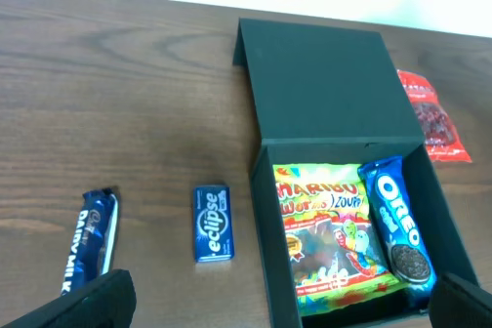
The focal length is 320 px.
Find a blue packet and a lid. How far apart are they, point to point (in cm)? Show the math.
Blue packet: at (380, 172), depth ≈ 38.5 cm
Lid: at (330, 98), depth ≈ 36.2 cm
Offset in the image plane ≈ 10.6 cm
Depth offset = 38.5 − 36.2 = 2.3 cm
Straight-line distance = √(offset in the image plane² + depth offset²) = √(10.6² + 2.3²) = 10.8 cm
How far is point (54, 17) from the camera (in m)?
0.41
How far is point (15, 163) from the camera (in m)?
0.32
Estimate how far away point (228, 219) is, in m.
0.33
